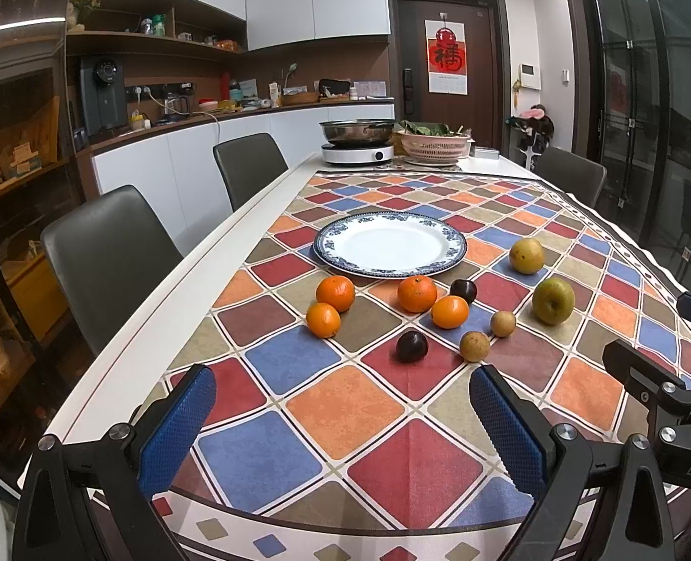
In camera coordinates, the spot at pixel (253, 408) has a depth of 8.7 inches.
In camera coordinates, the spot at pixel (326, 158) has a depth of 38.2 inches.
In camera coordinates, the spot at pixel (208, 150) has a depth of 49.5 inches.
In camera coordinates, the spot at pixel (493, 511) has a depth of 5.3 inches.
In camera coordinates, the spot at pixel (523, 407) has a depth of 2.9 inches.
